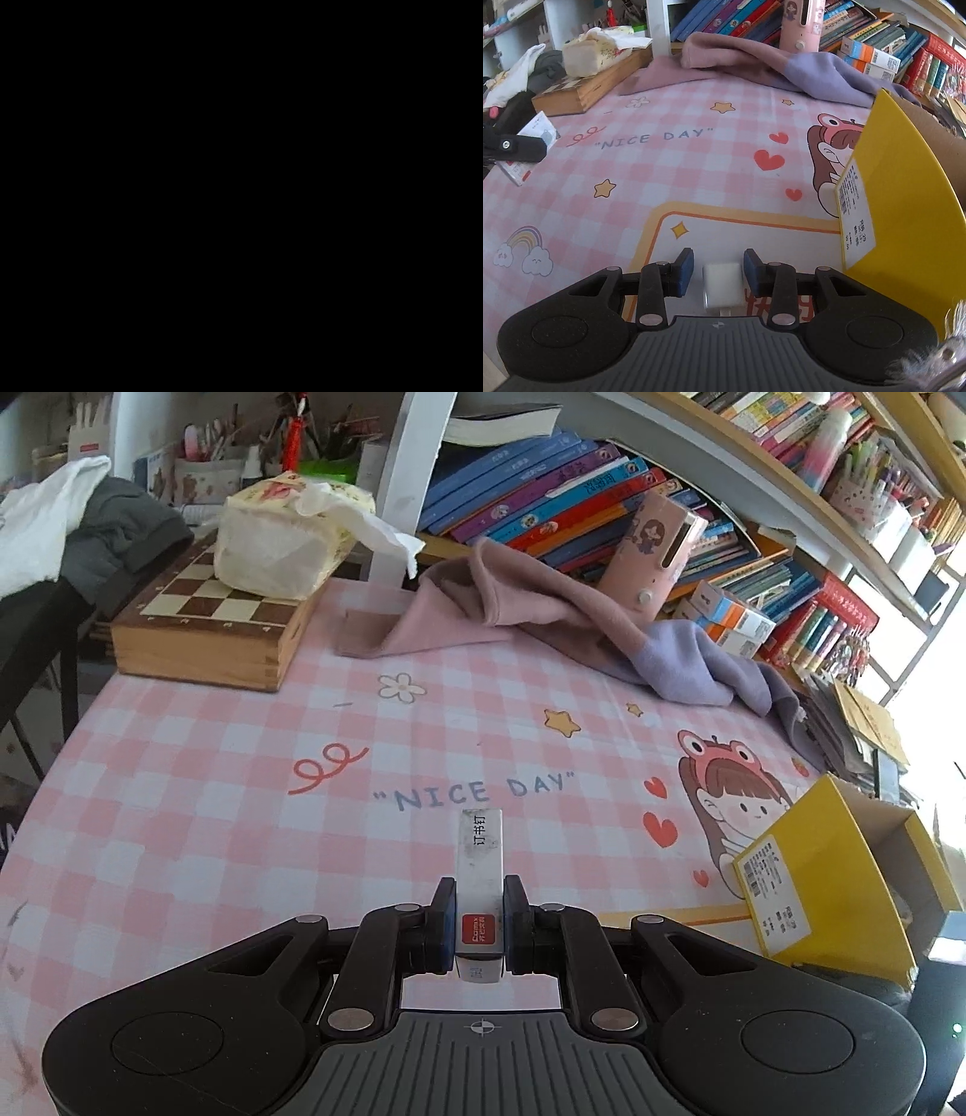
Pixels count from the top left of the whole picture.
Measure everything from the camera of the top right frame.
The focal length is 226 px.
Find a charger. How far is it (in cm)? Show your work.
Location: (723, 286)
Edge pixels: (703, 290), (743, 288)
Size in the image = sqrt((743 - 703)^2 + (290 - 288)^2) = 40 px
Physical size ≈ 2.4 cm
Depth = focal length * physical size / size in the image = 226 * 2.4 / 40 = 13.6 cm
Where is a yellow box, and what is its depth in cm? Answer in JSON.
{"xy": [906, 211], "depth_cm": 9.1}
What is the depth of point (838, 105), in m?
0.336
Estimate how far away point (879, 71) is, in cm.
34.5
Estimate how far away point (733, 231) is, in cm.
18.4
